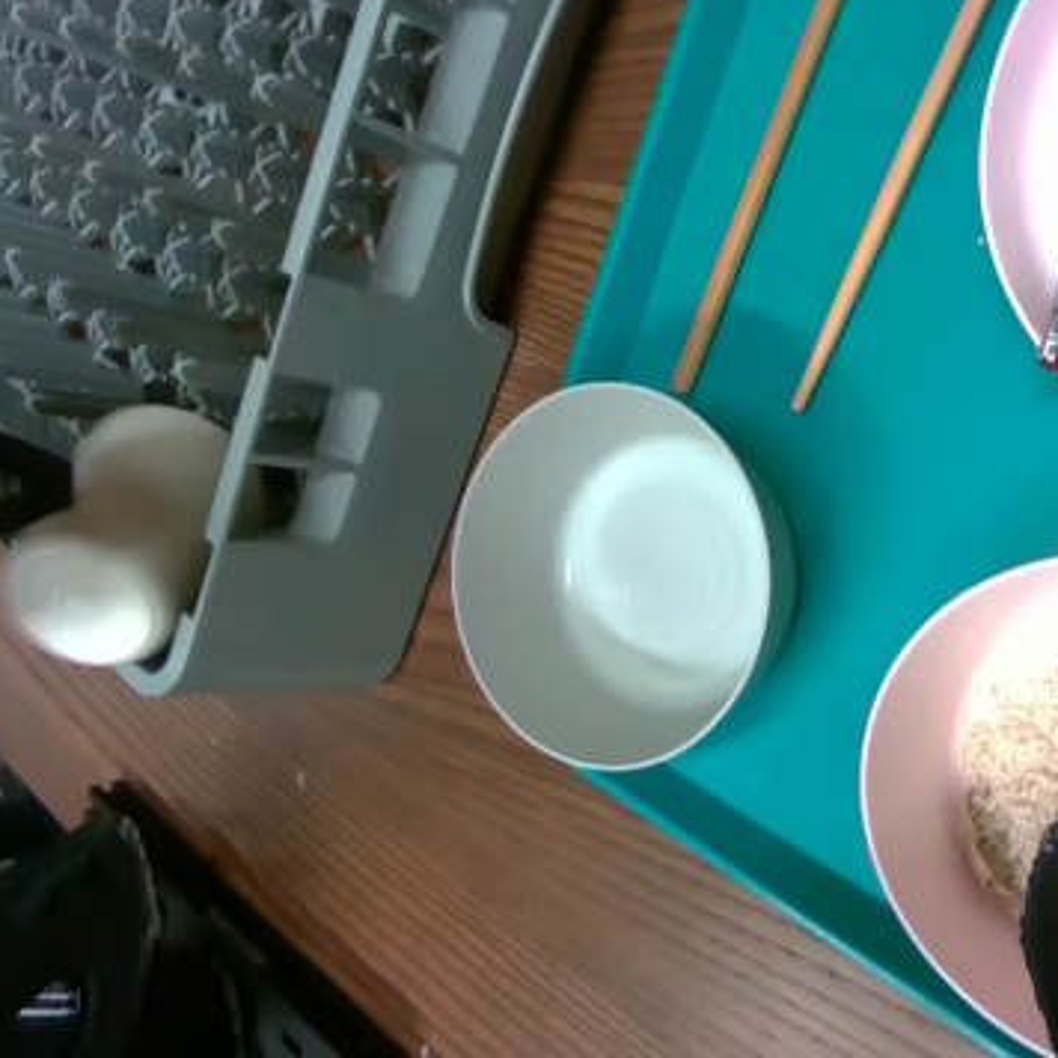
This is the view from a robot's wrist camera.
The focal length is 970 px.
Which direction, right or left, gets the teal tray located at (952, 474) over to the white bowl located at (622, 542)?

left

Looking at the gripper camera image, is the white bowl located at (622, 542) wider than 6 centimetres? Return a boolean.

true

